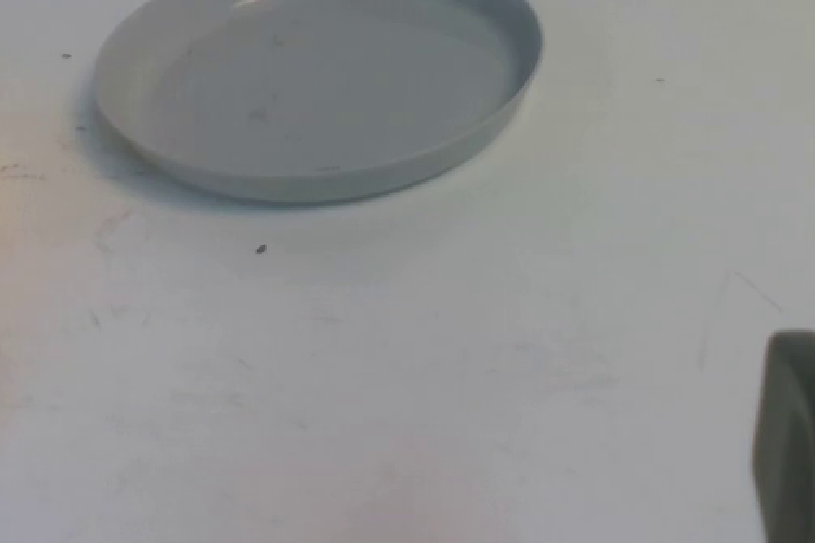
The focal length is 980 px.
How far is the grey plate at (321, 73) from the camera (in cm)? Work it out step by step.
Actual span ≈ 18.1 cm
Opposite edges: (96, 94), (537, 57)
Apparent span = √((537 − 96)² + (94 − 57)²) = 443 px
Distance from the camera = focal length × actual span / apparent span = 980 × 18.1 / 443 = 40.0 cm
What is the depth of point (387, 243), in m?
0.34
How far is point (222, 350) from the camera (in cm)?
30.4
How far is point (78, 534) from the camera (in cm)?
25.7
